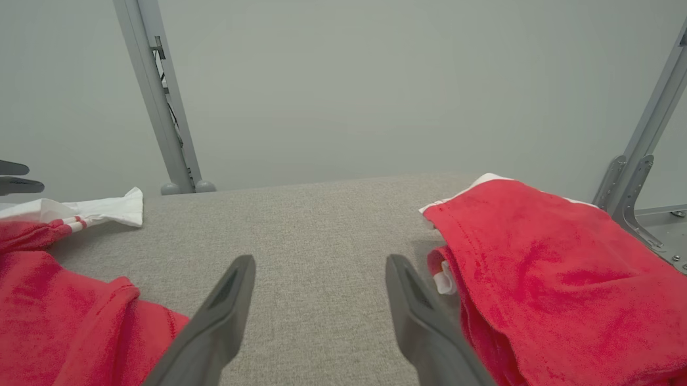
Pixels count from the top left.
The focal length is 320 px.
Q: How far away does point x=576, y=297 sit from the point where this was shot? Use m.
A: 0.159
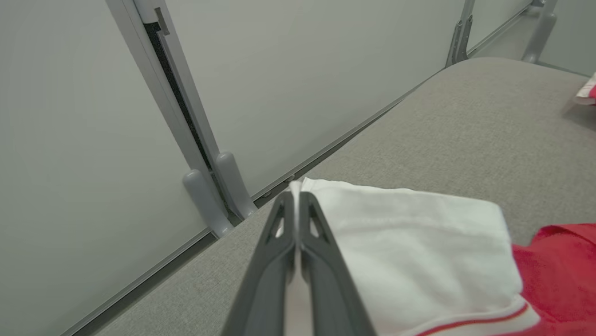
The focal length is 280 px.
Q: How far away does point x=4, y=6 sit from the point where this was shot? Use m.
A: 0.277
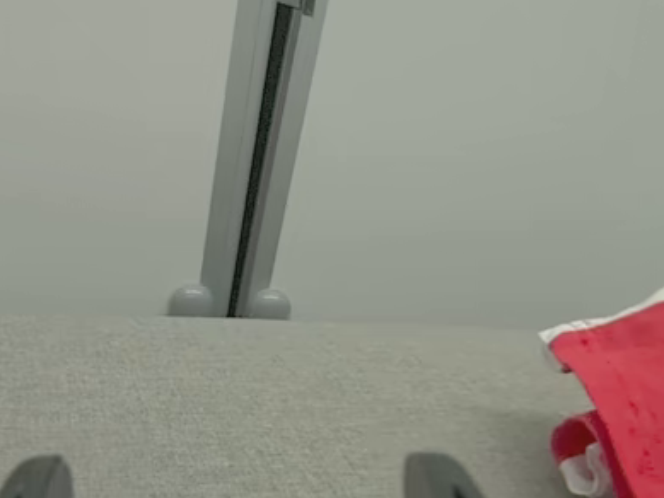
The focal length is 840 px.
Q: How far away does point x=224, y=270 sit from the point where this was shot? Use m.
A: 0.739
